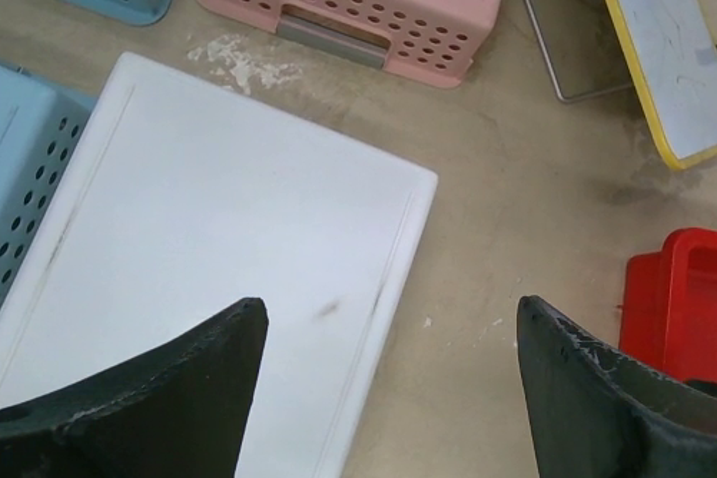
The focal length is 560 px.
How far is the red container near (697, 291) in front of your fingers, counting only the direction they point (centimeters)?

18

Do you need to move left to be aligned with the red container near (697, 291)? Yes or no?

No

